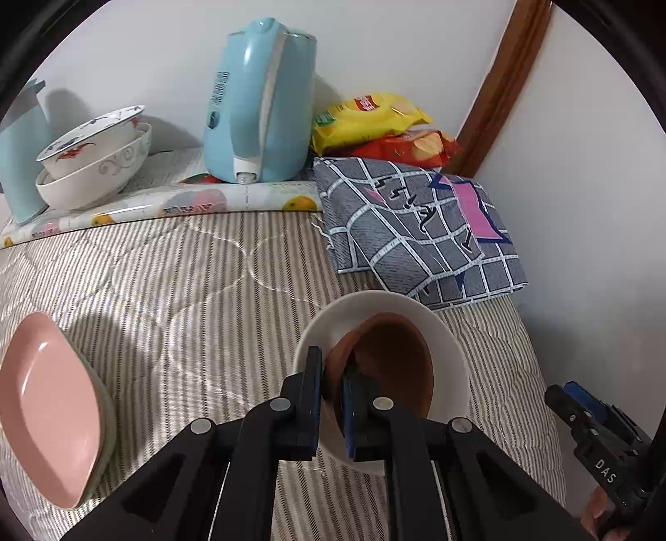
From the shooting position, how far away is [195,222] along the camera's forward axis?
25.0 centimetres

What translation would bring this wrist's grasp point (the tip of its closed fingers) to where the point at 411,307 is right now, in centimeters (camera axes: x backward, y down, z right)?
(-4.9, -2.2, 6.1)

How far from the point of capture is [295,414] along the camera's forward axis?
7.5 cm

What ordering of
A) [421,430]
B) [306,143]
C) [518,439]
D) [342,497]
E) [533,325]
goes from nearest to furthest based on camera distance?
[421,430]
[342,497]
[518,439]
[306,143]
[533,325]

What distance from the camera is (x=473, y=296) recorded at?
275mm

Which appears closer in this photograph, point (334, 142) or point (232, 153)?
point (232, 153)

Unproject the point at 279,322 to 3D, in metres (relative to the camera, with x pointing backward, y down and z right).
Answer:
(-0.211, 0.028, -0.041)

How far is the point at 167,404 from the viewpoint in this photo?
0.150 metres

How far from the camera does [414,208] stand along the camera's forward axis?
0.269m

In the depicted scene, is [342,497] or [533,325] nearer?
[342,497]

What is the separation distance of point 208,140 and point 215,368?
0.261 metres

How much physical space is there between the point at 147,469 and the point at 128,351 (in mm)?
167

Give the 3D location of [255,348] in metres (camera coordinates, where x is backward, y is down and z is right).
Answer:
(-0.194, 0.046, -0.058)

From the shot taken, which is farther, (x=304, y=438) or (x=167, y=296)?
(x=167, y=296)

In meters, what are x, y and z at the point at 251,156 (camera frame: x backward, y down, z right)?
(-0.241, -0.144, -0.084)

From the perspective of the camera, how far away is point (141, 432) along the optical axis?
13.1 cm

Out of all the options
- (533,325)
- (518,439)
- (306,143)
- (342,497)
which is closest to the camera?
(342,497)

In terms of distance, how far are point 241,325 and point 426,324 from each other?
145 millimetres

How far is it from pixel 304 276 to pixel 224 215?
12.0cm

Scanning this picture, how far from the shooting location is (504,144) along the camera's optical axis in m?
0.366

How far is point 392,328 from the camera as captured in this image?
125 millimetres

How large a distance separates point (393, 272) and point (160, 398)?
0.686ft

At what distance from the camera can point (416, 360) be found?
0.424 ft

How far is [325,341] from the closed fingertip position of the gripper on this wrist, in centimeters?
2.6

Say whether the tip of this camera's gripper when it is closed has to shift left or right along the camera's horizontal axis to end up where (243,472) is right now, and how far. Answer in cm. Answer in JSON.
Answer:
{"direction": "left", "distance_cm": 2.0}

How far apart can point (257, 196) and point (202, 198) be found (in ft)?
0.202

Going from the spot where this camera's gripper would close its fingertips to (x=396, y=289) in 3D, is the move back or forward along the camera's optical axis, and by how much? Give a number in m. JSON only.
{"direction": "forward", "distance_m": 0.067}
